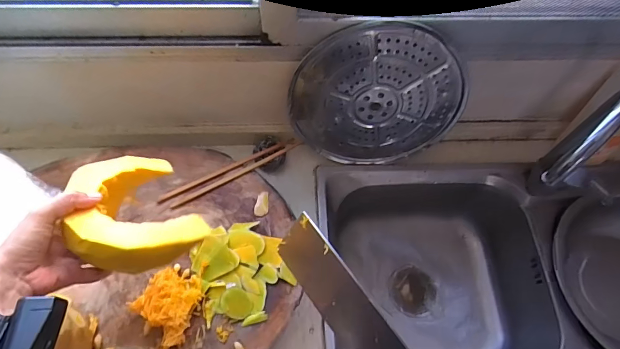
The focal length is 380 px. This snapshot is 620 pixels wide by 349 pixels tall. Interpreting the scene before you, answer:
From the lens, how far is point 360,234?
0.847m

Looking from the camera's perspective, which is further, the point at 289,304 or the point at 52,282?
the point at 289,304

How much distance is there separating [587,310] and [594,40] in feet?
1.693

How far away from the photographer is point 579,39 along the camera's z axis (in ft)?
1.836

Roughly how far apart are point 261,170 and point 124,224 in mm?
364

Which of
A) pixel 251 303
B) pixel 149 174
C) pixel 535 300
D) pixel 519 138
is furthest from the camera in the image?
pixel 519 138

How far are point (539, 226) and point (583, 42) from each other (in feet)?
1.096

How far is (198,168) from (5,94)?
1.353ft

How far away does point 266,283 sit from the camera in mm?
535

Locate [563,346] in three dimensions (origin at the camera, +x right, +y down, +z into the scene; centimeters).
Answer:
(41.8, 28.3, 62.7)

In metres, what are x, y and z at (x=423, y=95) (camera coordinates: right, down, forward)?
(0.183, -0.128, 0.614)

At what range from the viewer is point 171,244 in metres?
0.392

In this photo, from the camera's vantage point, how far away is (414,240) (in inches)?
35.65

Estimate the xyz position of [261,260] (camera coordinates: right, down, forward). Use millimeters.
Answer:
(-70, 124, 549)

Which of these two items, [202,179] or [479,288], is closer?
[202,179]

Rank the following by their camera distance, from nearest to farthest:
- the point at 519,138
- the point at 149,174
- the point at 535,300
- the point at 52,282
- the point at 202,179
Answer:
the point at 52,282 → the point at 149,174 → the point at 202,179 → the point at 535,300 → the point at 519,138

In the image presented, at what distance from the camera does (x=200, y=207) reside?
0.589m

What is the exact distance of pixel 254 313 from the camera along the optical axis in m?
0.519

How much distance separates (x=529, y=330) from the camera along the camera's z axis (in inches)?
28.01

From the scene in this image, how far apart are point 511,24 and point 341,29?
24.4 centimetres

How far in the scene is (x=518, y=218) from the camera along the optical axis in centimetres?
75.6

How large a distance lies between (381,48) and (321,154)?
0.797ft

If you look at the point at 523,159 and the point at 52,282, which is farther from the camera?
the point at 523,159
